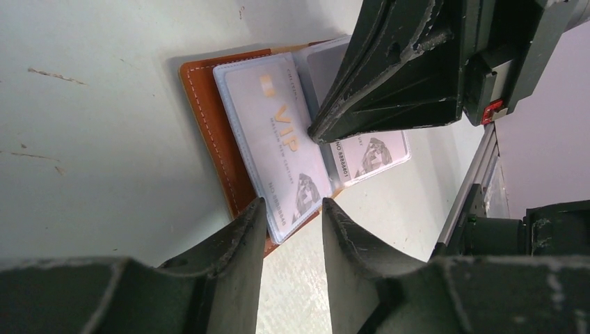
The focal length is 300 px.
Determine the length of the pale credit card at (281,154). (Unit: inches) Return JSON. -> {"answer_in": 3.6}
